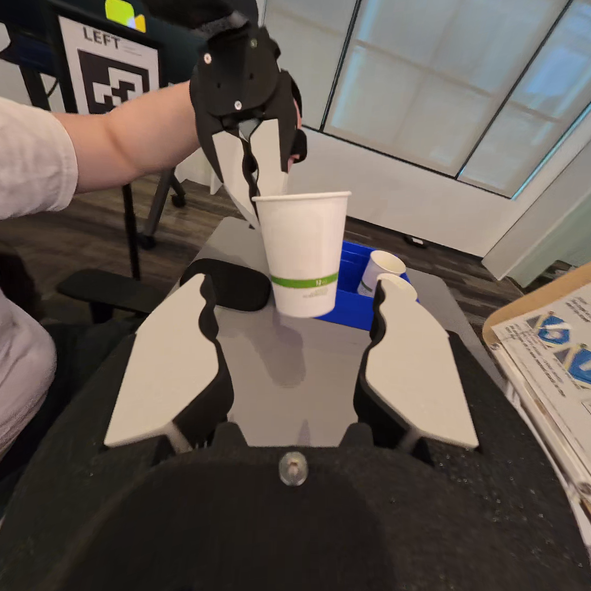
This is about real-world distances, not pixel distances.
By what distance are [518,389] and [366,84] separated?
2837mm

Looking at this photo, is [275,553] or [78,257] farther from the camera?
[78,257]

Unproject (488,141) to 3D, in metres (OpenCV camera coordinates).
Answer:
(1.923, -1.531, 2.480)

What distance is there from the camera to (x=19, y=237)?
4.766 ft

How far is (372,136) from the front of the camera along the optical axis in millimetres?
2521

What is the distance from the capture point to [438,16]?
6.529 ft

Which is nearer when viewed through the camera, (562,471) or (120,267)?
(562,471)

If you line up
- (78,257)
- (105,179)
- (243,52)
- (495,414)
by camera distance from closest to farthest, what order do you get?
(495,414)
(243,52)
(105,179)
(78,257)

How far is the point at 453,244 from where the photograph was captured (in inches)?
123.78

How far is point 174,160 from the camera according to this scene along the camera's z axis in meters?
0.370

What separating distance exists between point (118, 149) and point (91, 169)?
45 mm

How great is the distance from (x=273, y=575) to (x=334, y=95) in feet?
9.926

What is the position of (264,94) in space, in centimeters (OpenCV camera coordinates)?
(-2.5, -16.2, 20.1)

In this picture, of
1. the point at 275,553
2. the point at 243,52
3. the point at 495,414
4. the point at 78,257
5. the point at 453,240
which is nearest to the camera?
the point at 275,553

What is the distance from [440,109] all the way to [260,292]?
9.530ft

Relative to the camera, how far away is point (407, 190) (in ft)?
9.101

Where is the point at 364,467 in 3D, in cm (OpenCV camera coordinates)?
(1.4, 3.4, 4.9)

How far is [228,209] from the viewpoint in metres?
2.417

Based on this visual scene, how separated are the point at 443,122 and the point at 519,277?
2031 mm

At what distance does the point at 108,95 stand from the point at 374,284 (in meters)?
0.816

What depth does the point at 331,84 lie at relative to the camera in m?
2.297

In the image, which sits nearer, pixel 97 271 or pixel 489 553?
pixel 489 553

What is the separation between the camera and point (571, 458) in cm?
28.8
